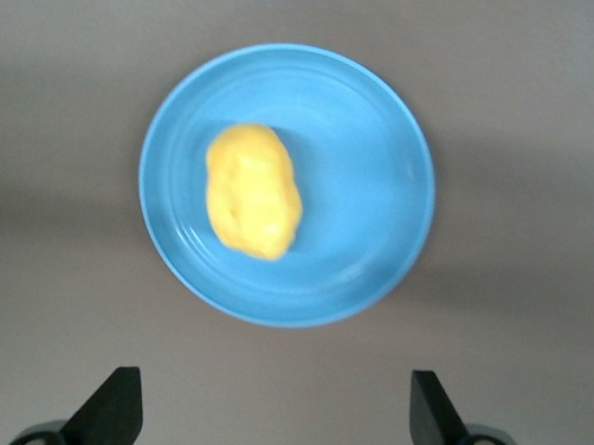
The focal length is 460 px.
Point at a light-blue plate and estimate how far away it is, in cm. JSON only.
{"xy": [353, 140], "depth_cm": 31.2}
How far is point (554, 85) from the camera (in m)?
0.30
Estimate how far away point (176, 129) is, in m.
0.31
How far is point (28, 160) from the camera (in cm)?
33.0
